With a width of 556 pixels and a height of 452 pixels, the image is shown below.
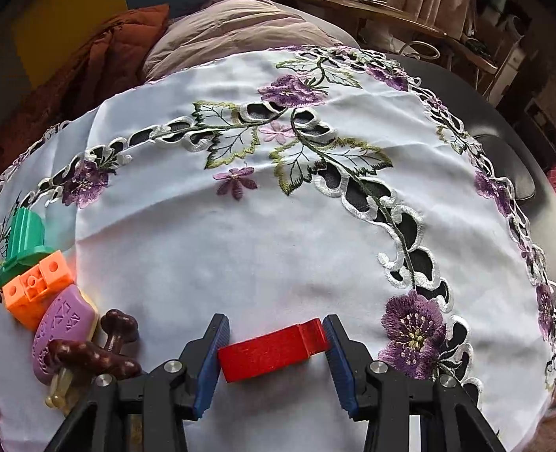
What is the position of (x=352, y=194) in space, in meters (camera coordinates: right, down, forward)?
(0.050, -0.022, 0.159)

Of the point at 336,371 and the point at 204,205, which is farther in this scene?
the point at 204,205

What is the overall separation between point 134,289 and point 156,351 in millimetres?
40

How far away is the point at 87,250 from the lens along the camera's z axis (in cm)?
13.4

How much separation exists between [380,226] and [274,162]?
0.276 ft

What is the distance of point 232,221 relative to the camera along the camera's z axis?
147mm

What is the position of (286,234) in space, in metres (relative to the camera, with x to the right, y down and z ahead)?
(0.005, 0.005, 0.145)

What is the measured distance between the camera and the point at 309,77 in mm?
231

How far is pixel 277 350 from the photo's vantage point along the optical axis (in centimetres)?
8.8

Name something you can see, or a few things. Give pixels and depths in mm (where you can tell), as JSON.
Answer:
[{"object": "red block", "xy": [269, 353], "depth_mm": 87}, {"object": "embroidered tablecloth", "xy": [277, 237], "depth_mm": 144}, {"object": "orange block", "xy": [38, 286]}]

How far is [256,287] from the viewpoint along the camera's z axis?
0.129 m

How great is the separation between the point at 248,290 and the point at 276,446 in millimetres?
88

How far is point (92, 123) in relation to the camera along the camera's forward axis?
0.645 ft

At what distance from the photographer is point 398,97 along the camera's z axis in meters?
0.227

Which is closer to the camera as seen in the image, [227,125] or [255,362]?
[255,362]

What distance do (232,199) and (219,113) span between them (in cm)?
9.7

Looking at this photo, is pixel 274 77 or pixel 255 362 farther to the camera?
pixel 274 77

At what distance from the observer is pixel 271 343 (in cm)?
8.9
